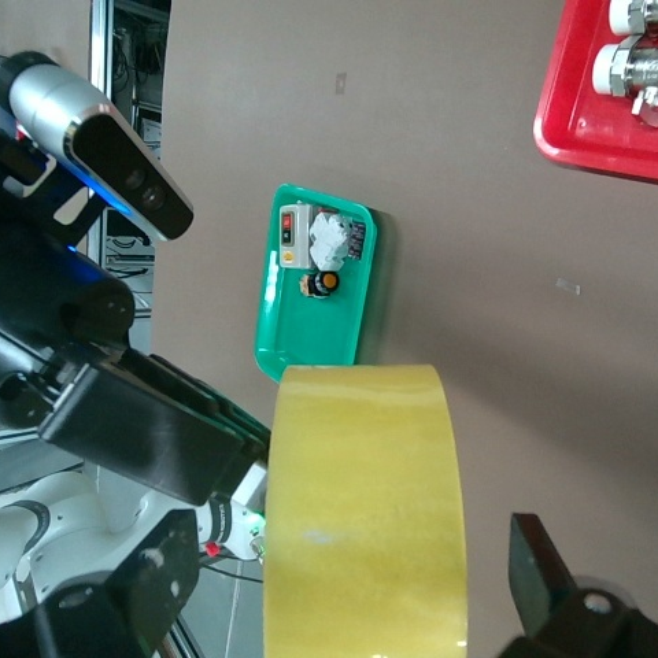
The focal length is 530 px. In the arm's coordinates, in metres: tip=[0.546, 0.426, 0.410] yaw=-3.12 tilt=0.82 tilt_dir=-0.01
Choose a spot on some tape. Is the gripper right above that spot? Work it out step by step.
Tape: pixel (365, 572)
Where the gripper would land: (359, 524)
Error right in the picture: about 0.021 m
Error up in the picture: about -0.001 m
Picture right, in the arm's axes = (cos(yaw), sin(yaw)) = (cos(-3.12), sin(-3.12)) = (-1.000, -0.022)
Picture up, in the arm's axes = (-sin(yaw), cos(yaw)) = (0.022, -1.000)
Move = error right * picture right + error up * picture up = 0.021 * (-1.000, -0.022) + (-0.001) * (0.022, -1.000) = (-0.021, 0.001) m
New position = tip + move = (0.546, 0.426) + (-0.021, 0.001) = (0.525, 0.427) m
Length of the move = sqrt((-0.021)^2 + 0.001^2) = 0.021 m
Lined up (within 0.02 m)? 0.021 >= 0.02, so no
